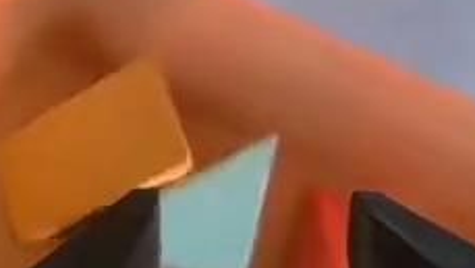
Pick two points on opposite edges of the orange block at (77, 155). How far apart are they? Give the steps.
Actual size ≈ 5.1 cm
Endpoints: (4, 189), (176, 110)
Size in the image = √((176 − 4)² + (189 − 110)²) = 189 px
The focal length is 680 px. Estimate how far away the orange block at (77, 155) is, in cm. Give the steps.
Depth = focal length × actual size ÷ size in the image = 680 × 5.1 ÷ 189 = 18.3 cm
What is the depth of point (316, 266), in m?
0.18
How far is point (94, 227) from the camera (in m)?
0.09
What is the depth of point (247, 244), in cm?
17.4
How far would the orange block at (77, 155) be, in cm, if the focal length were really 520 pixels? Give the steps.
Depth = focal length × actual size ÷ size in the image = 520 × 5.1 ÷ 189 = 14.0 cm
